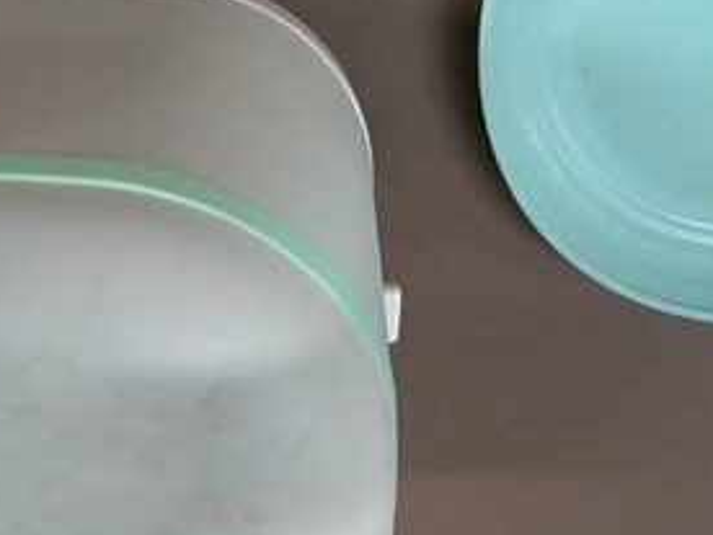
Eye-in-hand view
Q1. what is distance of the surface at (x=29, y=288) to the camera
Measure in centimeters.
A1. ~15.7 cm

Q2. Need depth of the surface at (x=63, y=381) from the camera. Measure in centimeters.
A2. ~15.8 cm

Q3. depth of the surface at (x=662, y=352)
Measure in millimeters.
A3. ~377 mm

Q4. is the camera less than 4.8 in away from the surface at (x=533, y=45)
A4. No

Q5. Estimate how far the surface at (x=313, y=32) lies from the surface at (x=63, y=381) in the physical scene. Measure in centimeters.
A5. ~18.2 cm

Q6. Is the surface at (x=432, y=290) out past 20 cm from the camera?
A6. Yes

